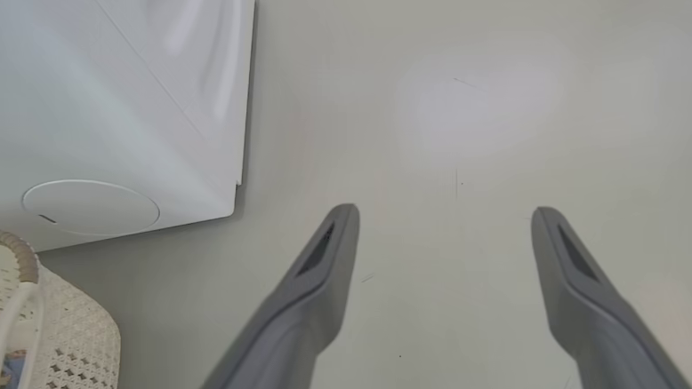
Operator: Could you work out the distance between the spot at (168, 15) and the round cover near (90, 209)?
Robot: 18.6 cm
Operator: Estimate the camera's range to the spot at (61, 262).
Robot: 51.0 cm
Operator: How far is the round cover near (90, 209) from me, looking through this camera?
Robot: 43.9 cm
